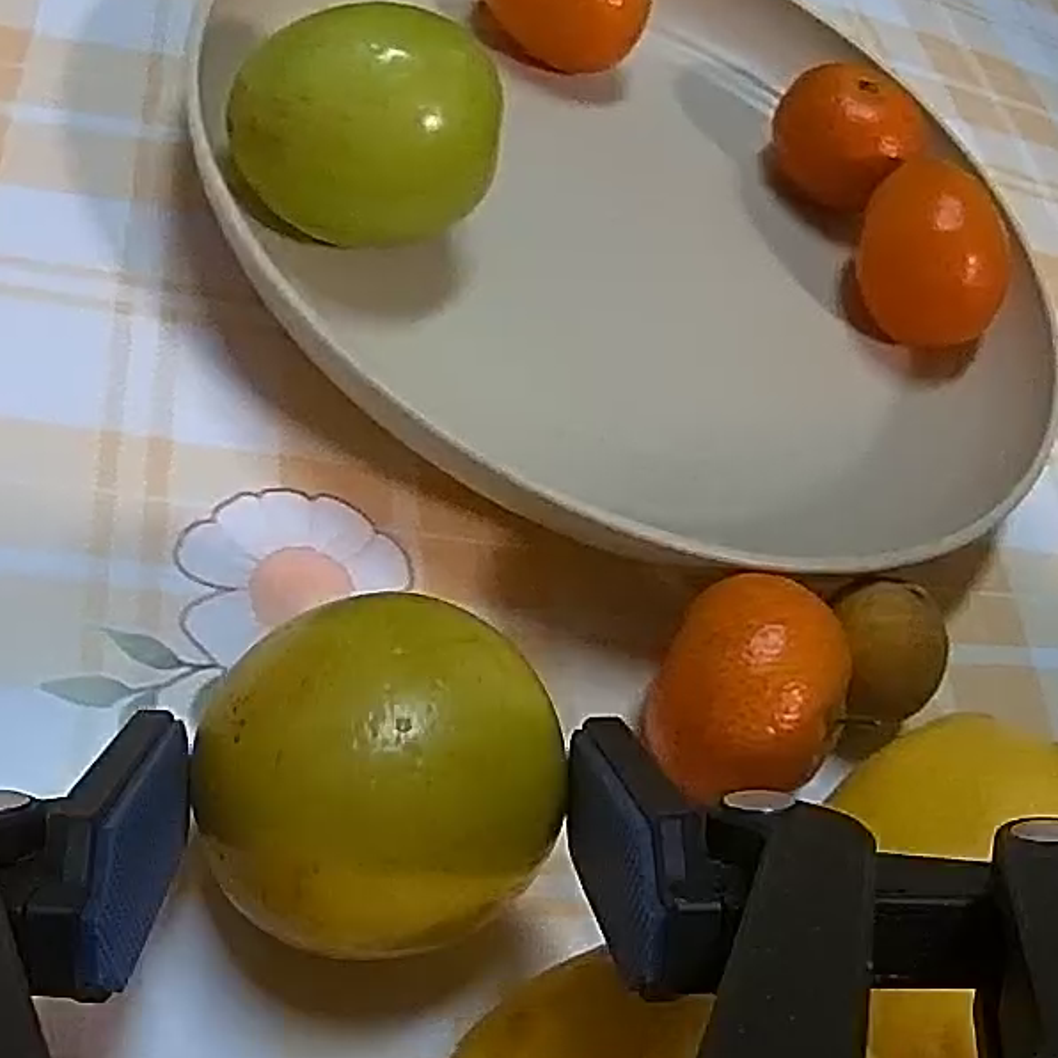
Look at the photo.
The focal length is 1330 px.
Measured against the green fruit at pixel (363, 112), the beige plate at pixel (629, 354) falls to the right in the image.
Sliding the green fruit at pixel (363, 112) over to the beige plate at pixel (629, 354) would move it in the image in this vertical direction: down.
